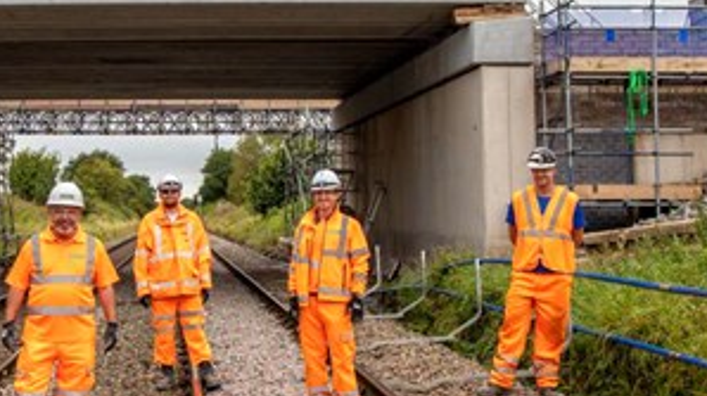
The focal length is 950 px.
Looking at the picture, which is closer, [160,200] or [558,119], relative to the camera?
[160,200]

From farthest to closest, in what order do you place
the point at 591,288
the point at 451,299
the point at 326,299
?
the point at 451,299 → the point at 591,288 → the point at 326,299

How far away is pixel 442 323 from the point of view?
40.6 feet

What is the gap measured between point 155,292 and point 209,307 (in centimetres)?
698

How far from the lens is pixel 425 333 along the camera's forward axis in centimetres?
1259

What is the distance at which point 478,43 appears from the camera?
43.4ft

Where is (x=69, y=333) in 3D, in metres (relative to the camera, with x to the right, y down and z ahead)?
(-1.75, 0.84, 5.72)

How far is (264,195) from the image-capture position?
4961 cm

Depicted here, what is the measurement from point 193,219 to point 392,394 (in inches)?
98.4

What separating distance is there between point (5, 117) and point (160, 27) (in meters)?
31.5

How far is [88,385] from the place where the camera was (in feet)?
18.9

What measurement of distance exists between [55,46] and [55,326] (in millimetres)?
11090

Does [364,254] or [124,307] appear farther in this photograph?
[124,307]

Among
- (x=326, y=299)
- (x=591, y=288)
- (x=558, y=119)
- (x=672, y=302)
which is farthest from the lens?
(x=558, y=119)

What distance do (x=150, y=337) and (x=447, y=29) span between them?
642 cm

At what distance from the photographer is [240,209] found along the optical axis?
70775mm

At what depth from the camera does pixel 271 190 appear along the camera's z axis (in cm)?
4835

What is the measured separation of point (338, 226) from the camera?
7.26m

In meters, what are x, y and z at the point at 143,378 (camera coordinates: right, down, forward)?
(-2.02, 1.74, 9.05)

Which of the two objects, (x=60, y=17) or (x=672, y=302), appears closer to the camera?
(x=672, y=302)

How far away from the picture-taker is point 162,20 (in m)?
13.5

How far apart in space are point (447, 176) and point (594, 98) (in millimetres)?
2686

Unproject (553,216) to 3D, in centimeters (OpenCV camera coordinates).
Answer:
(154, 15, 784)
